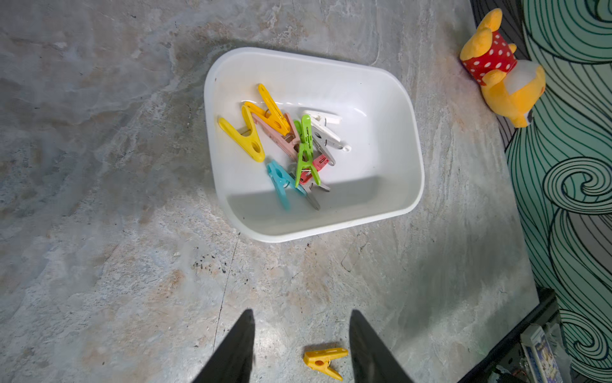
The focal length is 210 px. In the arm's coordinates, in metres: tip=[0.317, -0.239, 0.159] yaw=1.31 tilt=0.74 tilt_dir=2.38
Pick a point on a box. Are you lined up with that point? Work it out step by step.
Box: pixel (374, 139)
Where the gripper would land if lowered straight down: (245, 268)
Gap right in the image ≈ 0.184 m
Gap up in the image ≈ 0.166 m
Image right, in the arm's axes = (cos(yaw), sin(yaw)) = (cos(1.31), sin(1.31)) = (0.258, 0.966)
Image up, in the arm's axes = (-sin(yaw), cos(yaw)) = (-0.966, 0.258)
Move = gap right × image right + gap up × image up = 0.184 × (0.258, 0.966) + 0.166 × (-0.966, 0.258) = (-0.113, 0.221) m
New position = tip + move = (0.317, -0.239) + (-0.113, 0.221) = (0.204, -0.018) m
Length of the move = √((-0.113)² + 0.221²) = 0.248 m
Lined up (within 0.02 m)? 0.248 ≥ 0.02, so no
